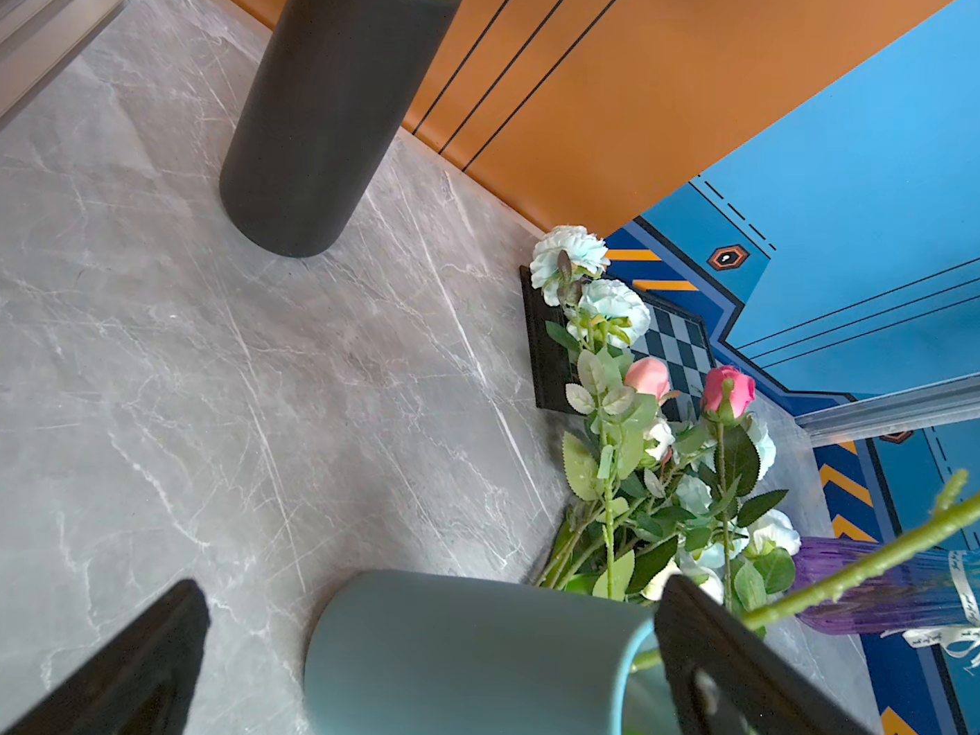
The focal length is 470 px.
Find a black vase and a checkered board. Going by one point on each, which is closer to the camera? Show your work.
Black vase: at (360, 32), depth ≈ 23.0 cm
Checkered board: at (674, 341), depth ≈ 59.6 cm
Comparison: 23.0 < 59.6
Closer to the camera: black vase
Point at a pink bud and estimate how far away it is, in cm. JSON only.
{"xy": [743, 384], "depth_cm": 50.2}
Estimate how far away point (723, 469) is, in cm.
47.5
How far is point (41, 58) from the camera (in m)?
0.328
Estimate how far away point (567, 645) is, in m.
0.157
